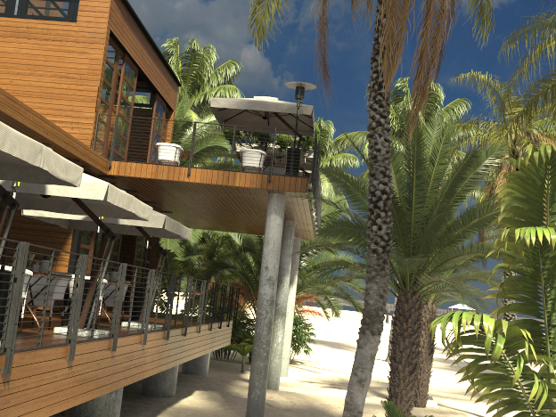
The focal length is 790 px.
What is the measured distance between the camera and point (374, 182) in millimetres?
13107

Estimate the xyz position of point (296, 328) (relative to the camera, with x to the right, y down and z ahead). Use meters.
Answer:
(0.75, 4.97, 32.96)

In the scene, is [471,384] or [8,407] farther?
[8,407]

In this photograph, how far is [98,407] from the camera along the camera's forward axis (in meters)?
13.2

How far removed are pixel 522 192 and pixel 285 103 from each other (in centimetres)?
1180

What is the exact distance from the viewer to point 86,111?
16655 mm

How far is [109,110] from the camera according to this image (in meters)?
18.1

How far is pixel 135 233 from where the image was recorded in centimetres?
1502

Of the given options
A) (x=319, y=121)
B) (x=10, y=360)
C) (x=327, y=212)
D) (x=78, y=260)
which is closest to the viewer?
(x=10, y=360)

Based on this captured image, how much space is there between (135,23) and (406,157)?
8.09 meters

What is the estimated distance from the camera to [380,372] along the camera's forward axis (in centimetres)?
3541

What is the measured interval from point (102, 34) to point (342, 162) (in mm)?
38702

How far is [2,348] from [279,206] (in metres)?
10.4

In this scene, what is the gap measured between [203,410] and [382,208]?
6.61m

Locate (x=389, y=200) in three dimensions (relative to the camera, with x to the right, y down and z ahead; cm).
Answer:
(187, -14, 1324)

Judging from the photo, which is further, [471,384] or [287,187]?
[287,187]

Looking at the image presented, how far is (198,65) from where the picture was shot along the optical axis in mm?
43042

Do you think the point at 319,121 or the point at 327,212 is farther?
the point at 319,121

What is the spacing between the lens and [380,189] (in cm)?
1309

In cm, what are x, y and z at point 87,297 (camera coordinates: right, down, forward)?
(-248, 116, 1028)

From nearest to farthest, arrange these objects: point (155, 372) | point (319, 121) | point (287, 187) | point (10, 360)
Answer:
point (10, 360) < point (155, 372) < point (287, 187) < point (319, 121)

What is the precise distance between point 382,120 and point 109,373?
19.8 feet

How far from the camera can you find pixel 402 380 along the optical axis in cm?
1412
